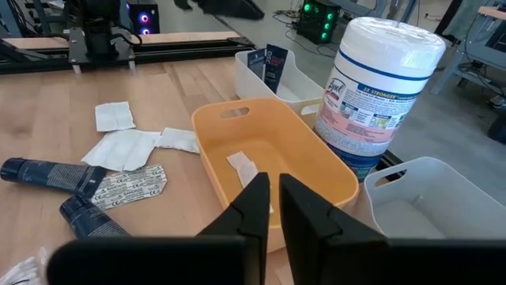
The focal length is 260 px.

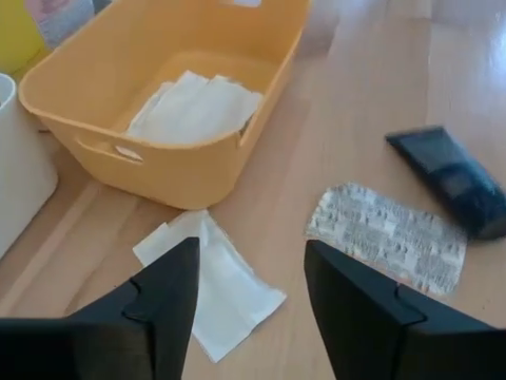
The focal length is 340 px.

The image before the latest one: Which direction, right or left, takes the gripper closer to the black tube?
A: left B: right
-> A
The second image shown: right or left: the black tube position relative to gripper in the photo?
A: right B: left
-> A
